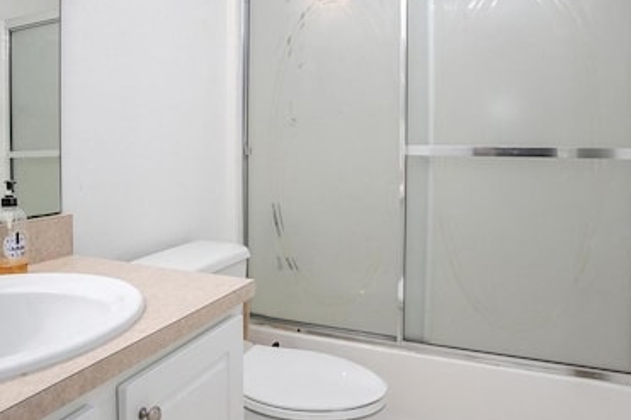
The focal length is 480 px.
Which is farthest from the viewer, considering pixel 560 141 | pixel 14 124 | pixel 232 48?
pixel 232 48

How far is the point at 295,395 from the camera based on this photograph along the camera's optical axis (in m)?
1.45

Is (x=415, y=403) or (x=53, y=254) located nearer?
(x=53, y=254)

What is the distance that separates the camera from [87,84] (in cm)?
133

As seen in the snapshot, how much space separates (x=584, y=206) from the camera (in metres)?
1.72

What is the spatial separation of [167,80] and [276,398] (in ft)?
3.59

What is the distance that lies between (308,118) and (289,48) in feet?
1.02

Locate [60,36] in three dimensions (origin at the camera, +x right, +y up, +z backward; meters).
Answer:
(-0.70, 0.47, -1.23)

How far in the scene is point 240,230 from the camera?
2149mm

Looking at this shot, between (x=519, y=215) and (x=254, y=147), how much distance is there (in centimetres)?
108

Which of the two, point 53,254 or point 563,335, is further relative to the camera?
point 563,335

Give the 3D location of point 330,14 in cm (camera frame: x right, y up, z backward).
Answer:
(6, 81, -191)

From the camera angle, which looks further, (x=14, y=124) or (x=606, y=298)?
(x=606, y=298)

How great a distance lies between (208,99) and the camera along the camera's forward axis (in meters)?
1.93

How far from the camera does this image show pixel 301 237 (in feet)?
6.79

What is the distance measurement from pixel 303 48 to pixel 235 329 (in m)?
1.32

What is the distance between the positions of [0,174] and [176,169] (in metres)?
0.69

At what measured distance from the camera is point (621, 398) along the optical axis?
171 centimetres

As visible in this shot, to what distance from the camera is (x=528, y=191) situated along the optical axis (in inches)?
69.4

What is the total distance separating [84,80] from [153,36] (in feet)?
1.15

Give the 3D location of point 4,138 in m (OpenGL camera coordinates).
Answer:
(-0.75, 0.17, -1.10)

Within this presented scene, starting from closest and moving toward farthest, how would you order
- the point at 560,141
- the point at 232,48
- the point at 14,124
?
the point at 14,124 < the point at 560,141 < the point at 232,48

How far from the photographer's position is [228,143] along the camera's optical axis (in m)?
2.09
